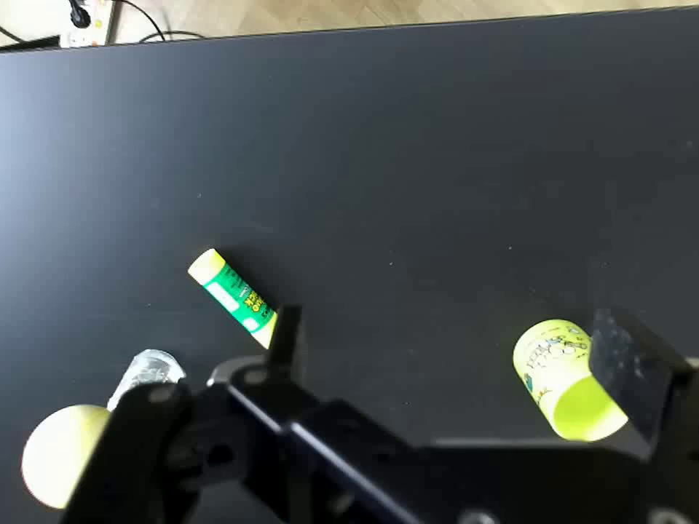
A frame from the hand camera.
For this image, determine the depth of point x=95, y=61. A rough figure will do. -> 426 millimetres
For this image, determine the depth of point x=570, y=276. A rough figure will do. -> 556 millimetres
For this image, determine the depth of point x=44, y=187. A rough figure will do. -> 461 millimetres
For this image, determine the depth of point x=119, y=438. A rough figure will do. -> 94 millimetres
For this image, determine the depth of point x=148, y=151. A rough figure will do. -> 457 millimetres
